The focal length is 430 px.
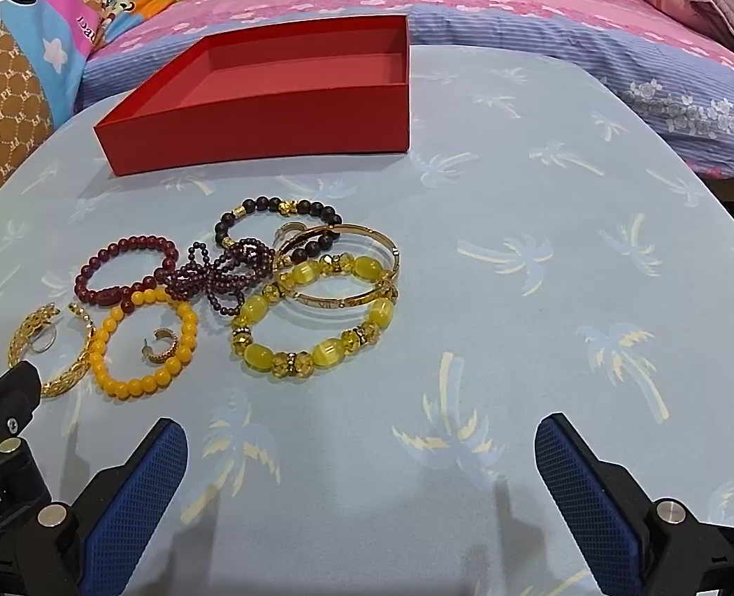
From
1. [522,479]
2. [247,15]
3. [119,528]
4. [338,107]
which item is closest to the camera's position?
[119,528]

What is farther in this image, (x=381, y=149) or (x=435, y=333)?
(x=381, y=149)

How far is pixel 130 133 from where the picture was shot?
0.27 m

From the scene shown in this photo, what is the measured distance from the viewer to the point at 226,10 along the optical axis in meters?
0.57

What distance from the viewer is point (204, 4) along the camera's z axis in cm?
65.6

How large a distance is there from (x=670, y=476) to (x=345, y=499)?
0.421ft

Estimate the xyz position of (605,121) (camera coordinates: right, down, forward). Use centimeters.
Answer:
(21.0, -15.6, 31.7)

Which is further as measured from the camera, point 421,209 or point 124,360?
point 421,209

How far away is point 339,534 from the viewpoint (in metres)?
0.13

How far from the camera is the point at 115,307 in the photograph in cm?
20.3

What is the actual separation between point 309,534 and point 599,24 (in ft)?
2.35

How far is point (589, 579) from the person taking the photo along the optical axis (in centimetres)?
11.1

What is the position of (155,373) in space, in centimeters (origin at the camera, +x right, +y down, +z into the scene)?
(-9.5, 3.4, 17.6)

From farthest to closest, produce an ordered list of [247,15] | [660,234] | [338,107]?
[247,15], [338,107], [660,234]

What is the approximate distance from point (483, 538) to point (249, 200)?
0.21 m

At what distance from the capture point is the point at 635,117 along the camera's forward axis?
0.33 m

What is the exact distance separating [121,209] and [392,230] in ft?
0.64

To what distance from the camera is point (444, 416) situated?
0.525 ft

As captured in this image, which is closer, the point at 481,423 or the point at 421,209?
the point at 481,423

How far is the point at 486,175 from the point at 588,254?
0.09m

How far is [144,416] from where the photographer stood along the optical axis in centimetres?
16.6

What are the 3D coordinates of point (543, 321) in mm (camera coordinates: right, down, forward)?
(80, 11, 185)

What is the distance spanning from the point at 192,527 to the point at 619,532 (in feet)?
0.46
